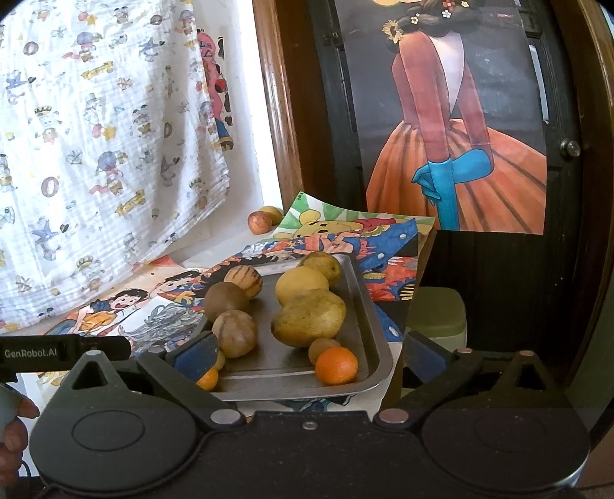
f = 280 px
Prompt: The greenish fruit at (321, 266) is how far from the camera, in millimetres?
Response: It's 357 mm away.

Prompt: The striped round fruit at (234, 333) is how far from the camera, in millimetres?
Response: It's 267 mm away.

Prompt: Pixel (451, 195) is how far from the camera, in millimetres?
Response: It's 776 mm away.

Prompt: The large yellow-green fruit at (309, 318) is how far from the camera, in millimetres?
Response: It's 251 mm away.

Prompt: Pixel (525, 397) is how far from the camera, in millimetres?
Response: It's 51 mm away.

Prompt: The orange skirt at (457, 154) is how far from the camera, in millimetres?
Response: It's 721 mm away.

